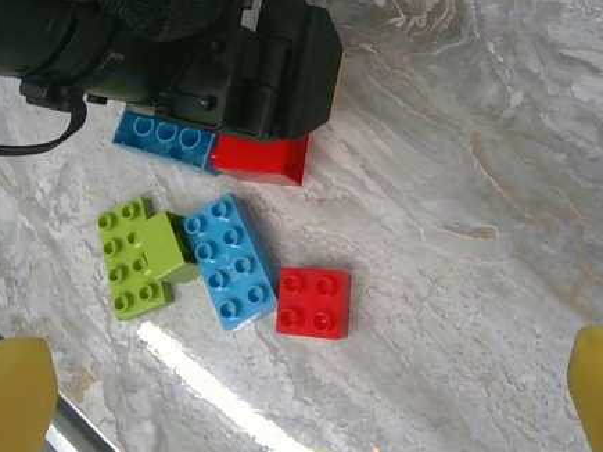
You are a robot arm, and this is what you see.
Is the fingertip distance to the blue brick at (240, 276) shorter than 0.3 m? Yes.
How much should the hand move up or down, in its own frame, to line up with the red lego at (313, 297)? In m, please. Move the gripper 0.101 m down.
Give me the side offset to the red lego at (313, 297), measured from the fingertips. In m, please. About 0.004 m to the right, I think.
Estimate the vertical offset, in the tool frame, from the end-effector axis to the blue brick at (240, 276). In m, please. It's 0.101 m down.
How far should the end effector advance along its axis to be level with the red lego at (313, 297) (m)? 0.136 m from the fingertips.
